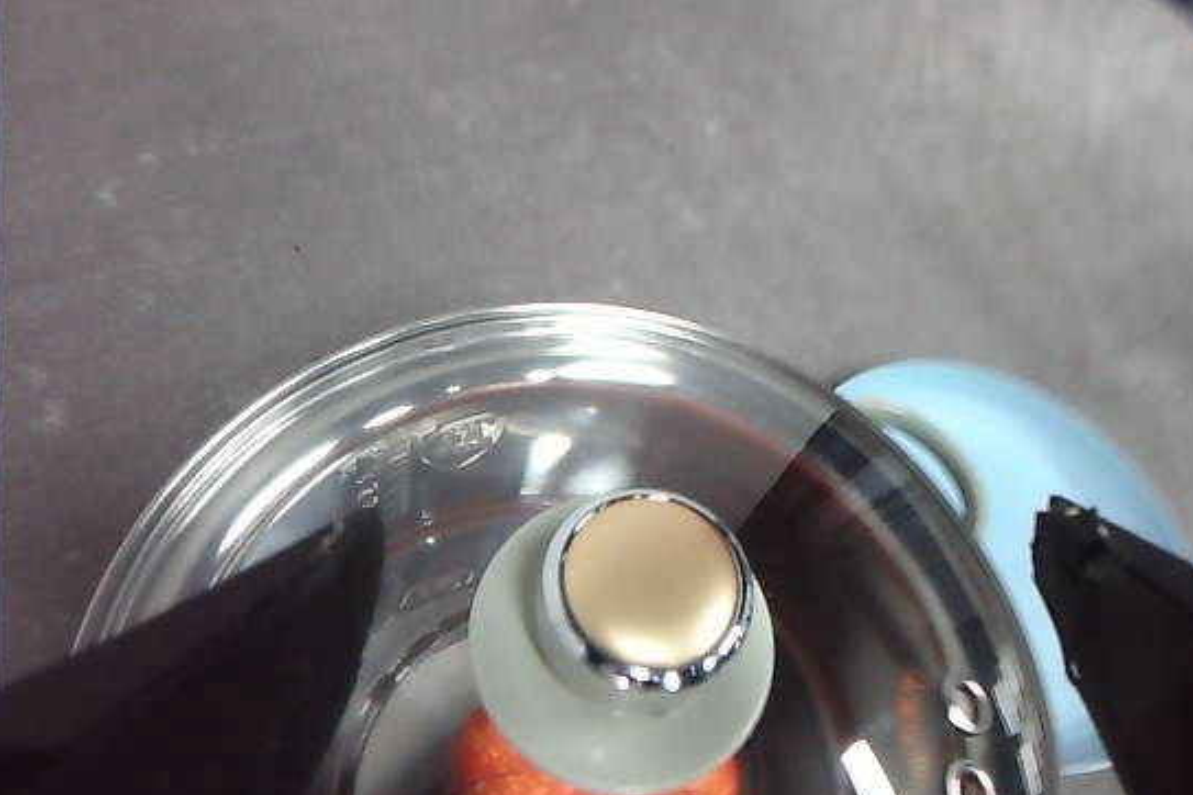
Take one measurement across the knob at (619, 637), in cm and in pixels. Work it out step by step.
True span ~ 6.1 cm
Edge pixels: (587, 507), (658, 792)
Span in pixels = sqrt((658 - 587)**2 + (792 - 507)**2) = 294 px
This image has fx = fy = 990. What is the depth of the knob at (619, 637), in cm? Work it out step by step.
Distance = focal length * true span / span in pixels = 990 * 6.1 / 294 = 20.5 cm
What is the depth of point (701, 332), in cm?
34.1
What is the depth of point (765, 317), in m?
0.548
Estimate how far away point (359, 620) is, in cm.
12.2
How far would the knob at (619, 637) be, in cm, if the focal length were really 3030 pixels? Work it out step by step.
Distance = focal length * true span / span in pixels = 3030 * 6.1 / 294 = 62.9 cm
